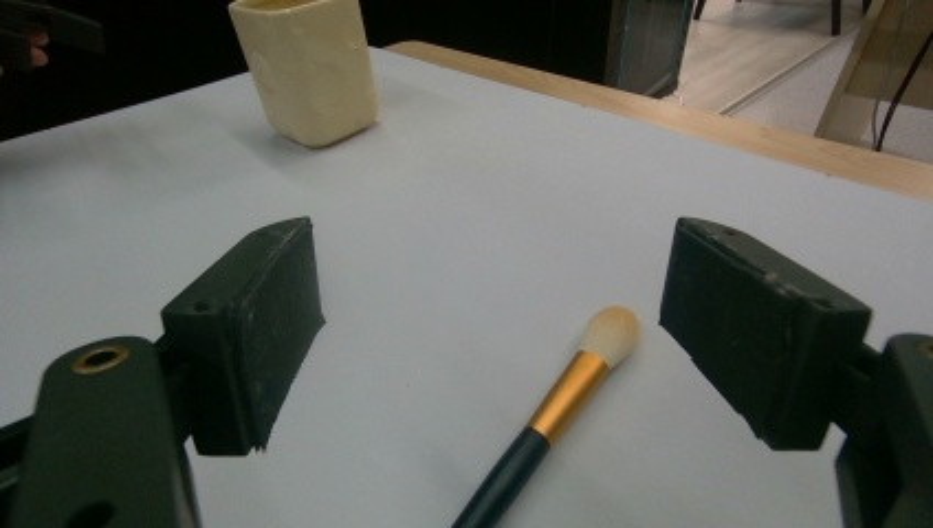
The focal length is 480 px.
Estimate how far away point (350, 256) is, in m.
0.291
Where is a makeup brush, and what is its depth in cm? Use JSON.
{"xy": [610, 335], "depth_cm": 20.9}
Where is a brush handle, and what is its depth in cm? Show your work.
Position in the image: (513, 469)
Endpoints: (488, 474), (517, 494)
Span in pixels = √((517 - 488)² + (494 - 474)²) = 35 px
Real span ≈ 1.2 cm
Depth = focal length × real span / span in pixels = 480 × 1.2 / 35 = 16.5 cm
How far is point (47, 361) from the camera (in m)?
0.242
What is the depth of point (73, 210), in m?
0.365
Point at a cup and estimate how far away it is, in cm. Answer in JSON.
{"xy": [302, 36], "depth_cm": 35.3}
